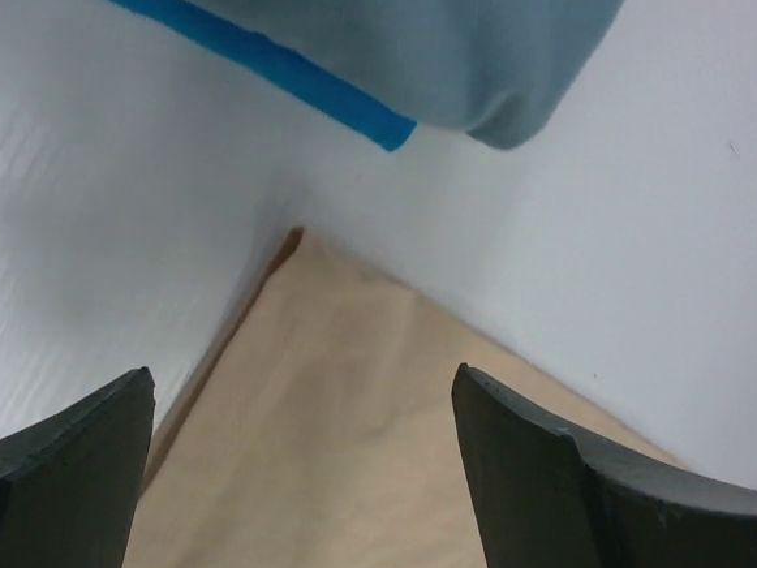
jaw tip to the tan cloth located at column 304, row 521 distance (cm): 8.6
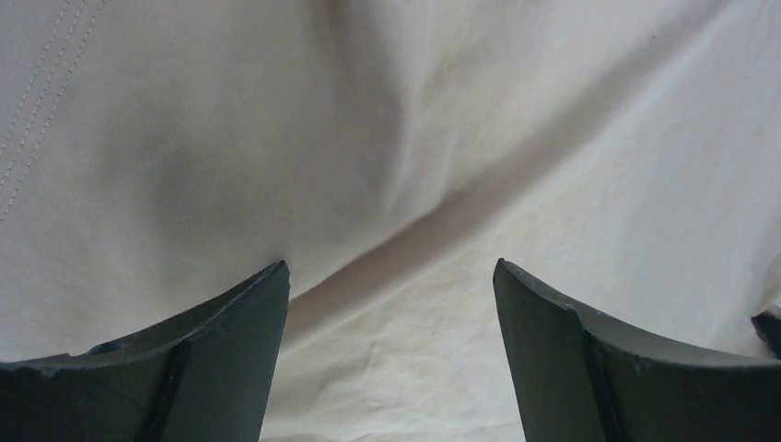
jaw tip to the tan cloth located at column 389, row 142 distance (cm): 5.5
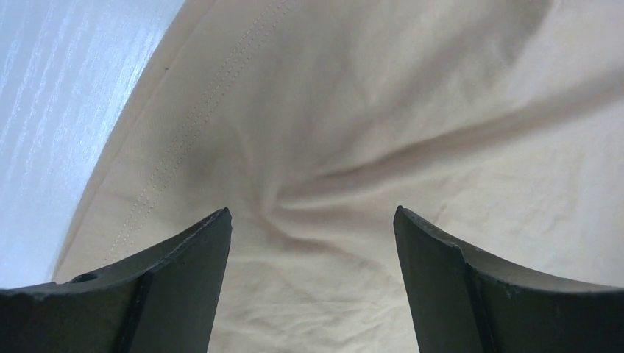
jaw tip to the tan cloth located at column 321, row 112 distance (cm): 5.3
